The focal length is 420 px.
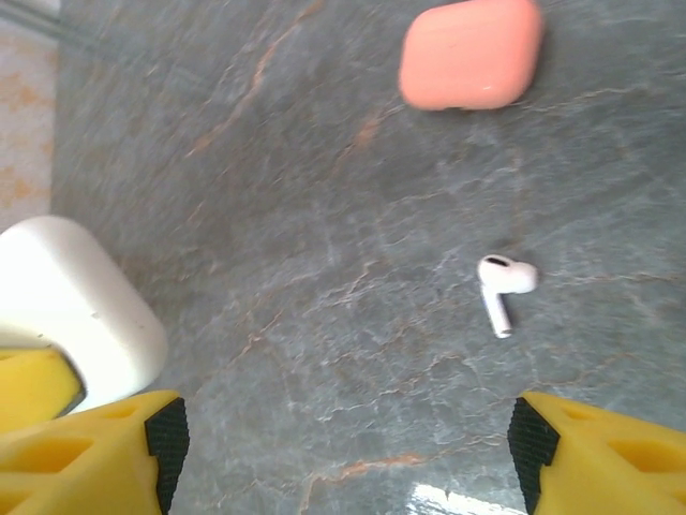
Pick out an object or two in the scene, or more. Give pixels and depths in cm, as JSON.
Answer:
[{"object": "white case", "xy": [70, 302], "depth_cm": 11.4}]

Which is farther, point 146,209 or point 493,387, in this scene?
point 146,209

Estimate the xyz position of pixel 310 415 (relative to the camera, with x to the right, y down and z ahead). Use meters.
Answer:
(-0.021, 0.093, 0.241)

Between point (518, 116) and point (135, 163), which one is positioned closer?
point (518, 116)

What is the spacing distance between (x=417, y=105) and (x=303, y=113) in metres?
0.091

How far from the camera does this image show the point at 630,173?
15.0 centimetres

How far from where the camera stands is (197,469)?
0.310 meters

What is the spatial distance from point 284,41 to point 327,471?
267 millimetres

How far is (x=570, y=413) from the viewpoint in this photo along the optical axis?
7.8 cm

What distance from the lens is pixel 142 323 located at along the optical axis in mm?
123

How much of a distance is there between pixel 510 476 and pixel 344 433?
8.8 cm

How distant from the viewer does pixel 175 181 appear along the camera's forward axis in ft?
1.170

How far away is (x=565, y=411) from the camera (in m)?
0.079

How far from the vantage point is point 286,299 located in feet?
0.852

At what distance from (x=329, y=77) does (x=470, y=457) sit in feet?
0.703

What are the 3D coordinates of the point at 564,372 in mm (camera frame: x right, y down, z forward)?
(83, 46, 160)

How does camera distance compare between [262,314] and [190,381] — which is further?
[190,381]

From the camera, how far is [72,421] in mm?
75
